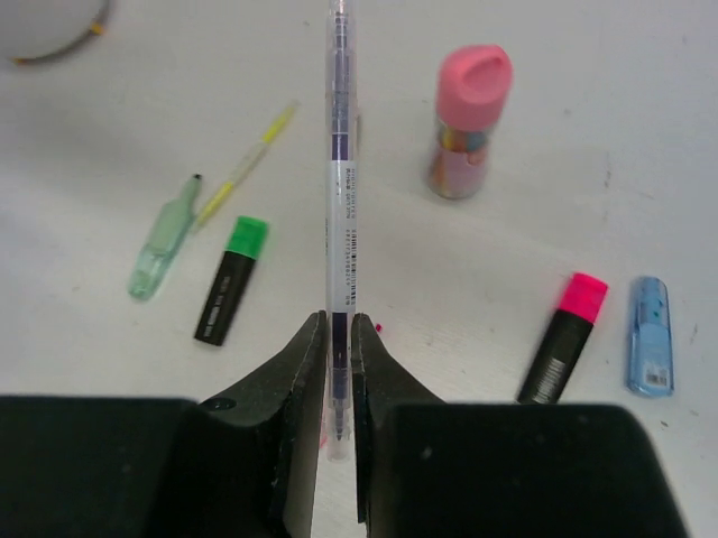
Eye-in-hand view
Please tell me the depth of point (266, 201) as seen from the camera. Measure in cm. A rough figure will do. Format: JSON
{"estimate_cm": 38}

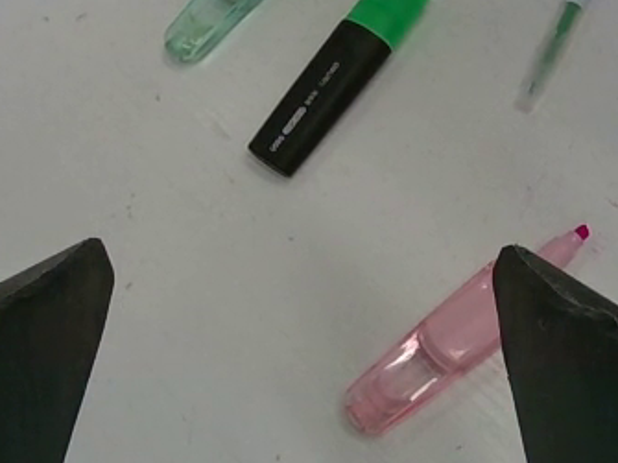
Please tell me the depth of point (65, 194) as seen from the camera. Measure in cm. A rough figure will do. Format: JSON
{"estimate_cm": 33}

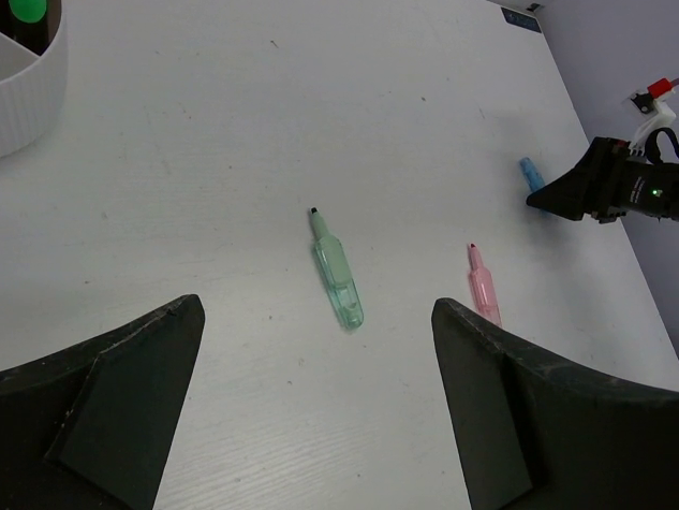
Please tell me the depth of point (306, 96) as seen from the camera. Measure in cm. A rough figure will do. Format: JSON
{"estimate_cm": 45}

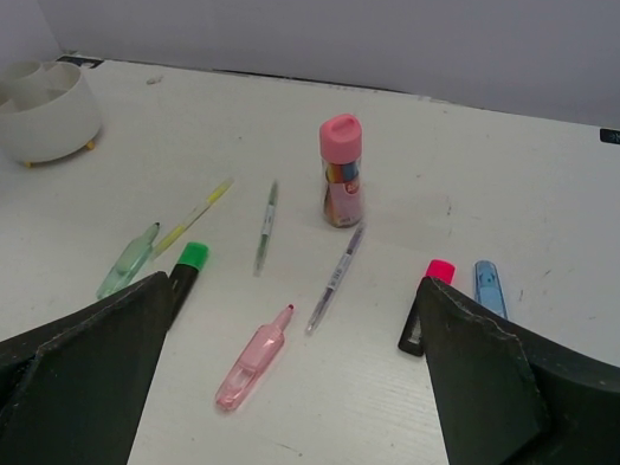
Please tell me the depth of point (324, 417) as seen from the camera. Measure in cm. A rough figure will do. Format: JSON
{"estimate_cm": 38}

